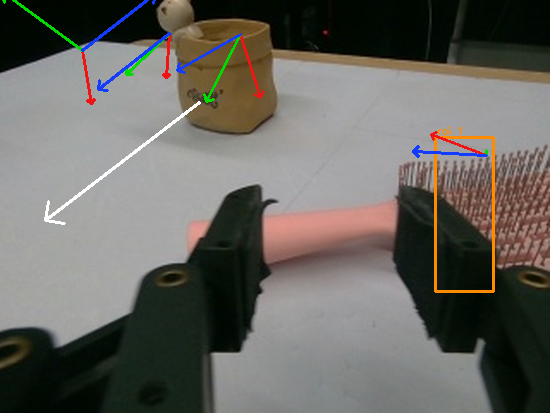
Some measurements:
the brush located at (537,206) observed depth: 20 cm
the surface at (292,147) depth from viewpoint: 29 cm
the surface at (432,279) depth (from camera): 8 cm
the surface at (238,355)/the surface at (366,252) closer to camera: the surface at (238,355)
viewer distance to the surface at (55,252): 22 cm
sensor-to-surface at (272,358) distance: 16 cm
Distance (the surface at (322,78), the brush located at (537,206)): 27 cm
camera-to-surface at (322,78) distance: 41 cm
